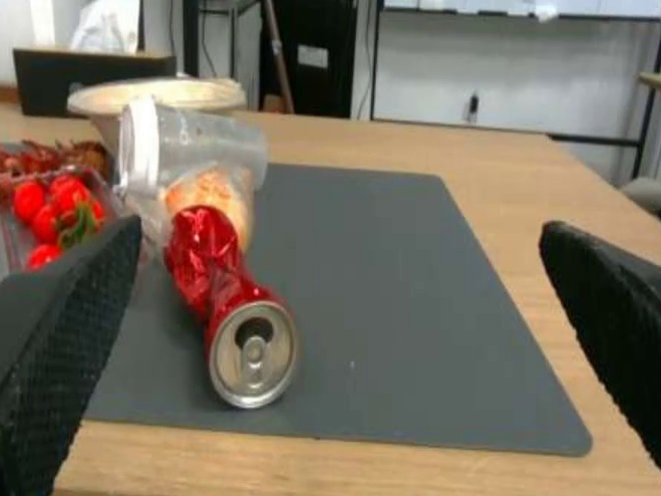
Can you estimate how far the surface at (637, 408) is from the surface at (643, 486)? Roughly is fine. Straight line: 23 centimetres.
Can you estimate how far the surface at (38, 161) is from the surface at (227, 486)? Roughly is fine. Straight line: 39 centimetres.
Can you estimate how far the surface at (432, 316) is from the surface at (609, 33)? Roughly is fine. Straight line: 304 centimetres.
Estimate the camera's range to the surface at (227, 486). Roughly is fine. That's 25 centimetres.
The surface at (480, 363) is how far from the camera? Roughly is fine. It's 36 centimetres away.
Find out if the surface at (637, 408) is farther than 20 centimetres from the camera No.
